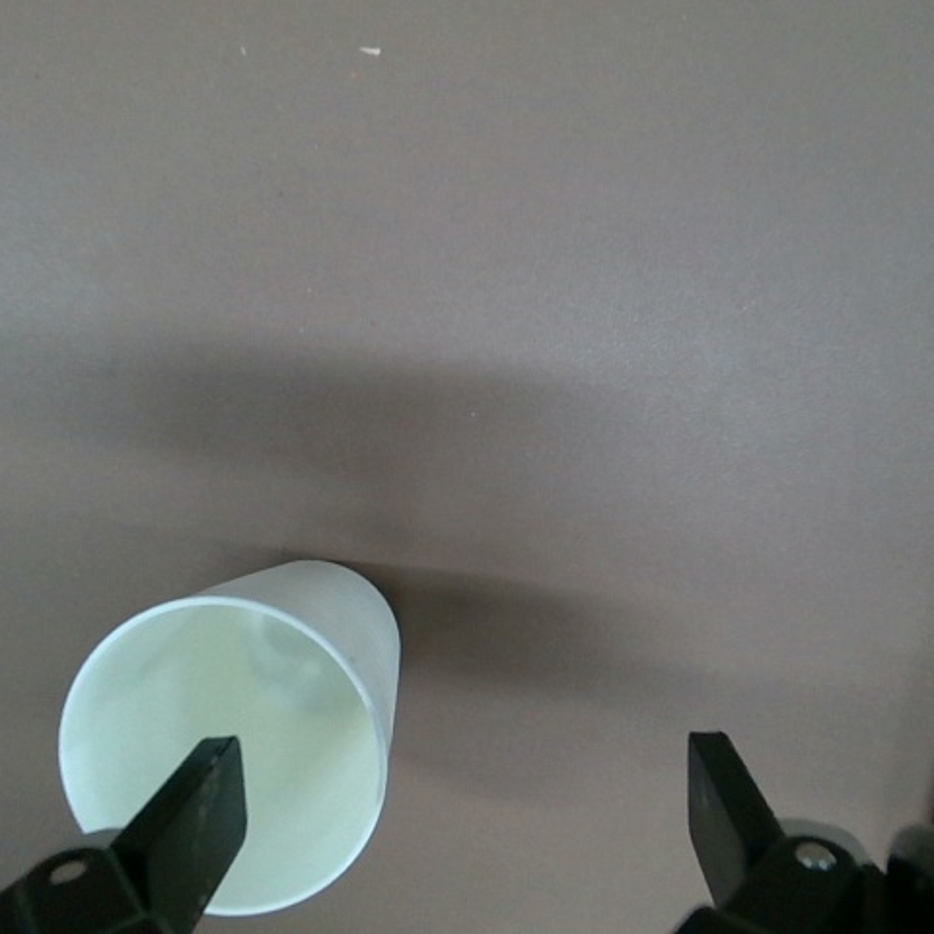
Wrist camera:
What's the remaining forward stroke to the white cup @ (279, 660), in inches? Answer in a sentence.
For the fingertips to be even with the white cup @ (279, 660), the arm must advance 3.3 inches.

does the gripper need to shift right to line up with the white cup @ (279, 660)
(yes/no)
no

